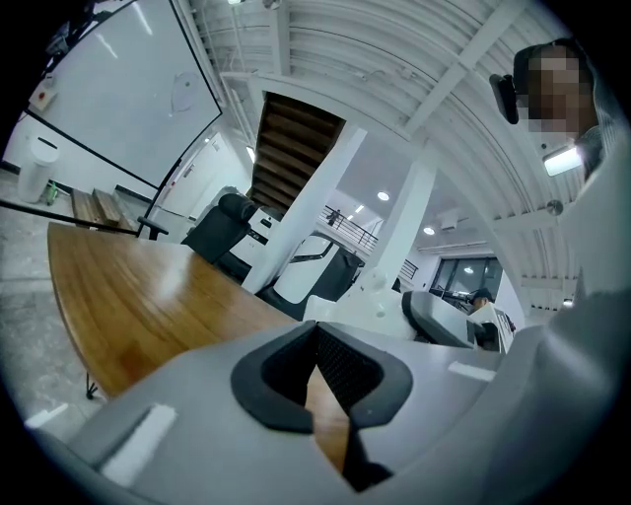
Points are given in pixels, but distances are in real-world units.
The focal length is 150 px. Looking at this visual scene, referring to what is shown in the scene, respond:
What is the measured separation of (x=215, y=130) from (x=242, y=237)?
3486 millimetres

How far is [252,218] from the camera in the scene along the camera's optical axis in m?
1.988

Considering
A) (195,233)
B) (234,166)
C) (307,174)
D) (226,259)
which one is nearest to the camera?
(195,233)

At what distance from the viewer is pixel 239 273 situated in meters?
1.827

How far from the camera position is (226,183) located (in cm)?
375.5

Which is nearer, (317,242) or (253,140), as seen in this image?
(317,242)

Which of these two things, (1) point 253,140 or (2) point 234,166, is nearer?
(1) point 253,140

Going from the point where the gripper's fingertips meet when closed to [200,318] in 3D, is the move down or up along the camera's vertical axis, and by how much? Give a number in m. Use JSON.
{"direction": "down", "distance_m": 0.110}

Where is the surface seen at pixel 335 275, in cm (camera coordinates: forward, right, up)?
(152.1, 21.2, -25.6)

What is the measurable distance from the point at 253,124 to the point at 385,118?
8.577 feet

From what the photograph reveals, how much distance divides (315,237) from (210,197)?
368.7cm

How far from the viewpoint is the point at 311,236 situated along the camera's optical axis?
1.671m

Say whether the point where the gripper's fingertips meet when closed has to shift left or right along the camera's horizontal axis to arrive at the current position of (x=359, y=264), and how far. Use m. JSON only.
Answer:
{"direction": "right", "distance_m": 0.462}

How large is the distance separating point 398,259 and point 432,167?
3.863 ft

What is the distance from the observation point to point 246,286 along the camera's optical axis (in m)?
1.234

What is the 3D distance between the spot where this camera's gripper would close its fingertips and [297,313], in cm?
146.2

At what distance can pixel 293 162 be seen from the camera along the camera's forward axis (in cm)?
233.6

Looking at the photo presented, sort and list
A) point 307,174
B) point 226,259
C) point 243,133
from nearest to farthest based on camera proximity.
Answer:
point 226,259, point 307,174, point 243,133

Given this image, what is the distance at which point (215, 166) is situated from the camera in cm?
303.5

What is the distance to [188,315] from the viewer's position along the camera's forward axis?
0.270 m

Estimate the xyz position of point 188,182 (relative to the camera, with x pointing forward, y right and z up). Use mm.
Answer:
(2578, -2844, 1535)

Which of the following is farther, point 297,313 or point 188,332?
point 297,313

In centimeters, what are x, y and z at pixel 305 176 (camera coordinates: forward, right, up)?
(251.3, -18.3, 135.5)

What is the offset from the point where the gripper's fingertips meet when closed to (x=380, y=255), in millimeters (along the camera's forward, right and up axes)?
(1047, 521, 13)

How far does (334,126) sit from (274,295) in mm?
2300

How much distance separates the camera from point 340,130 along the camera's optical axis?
5.729 ft

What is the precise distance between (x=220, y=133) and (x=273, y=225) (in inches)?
114.90
